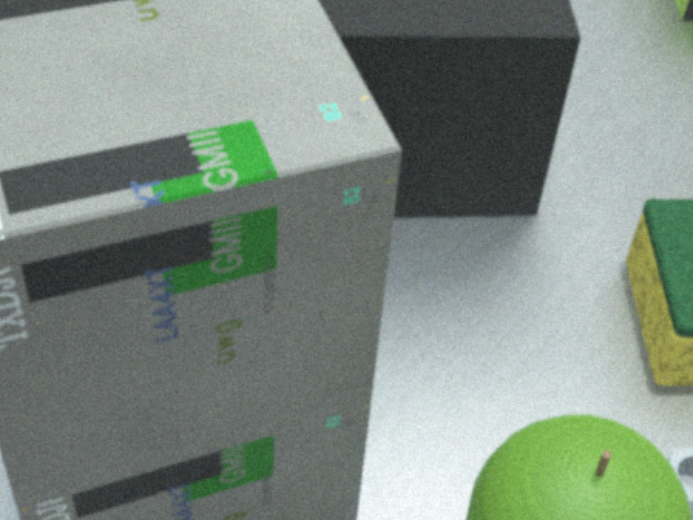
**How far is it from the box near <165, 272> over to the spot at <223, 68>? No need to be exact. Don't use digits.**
forty-seven millimetres

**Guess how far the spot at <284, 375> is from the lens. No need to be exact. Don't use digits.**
three hundred seven millimetres

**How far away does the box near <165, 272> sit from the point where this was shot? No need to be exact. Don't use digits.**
two hundred sixty-one millimetres

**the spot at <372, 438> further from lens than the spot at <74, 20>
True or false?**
true

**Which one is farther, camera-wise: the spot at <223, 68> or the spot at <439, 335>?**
the spot at <439, 335>

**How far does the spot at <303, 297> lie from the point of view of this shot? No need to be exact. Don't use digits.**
two hundred eighty-five millimetres

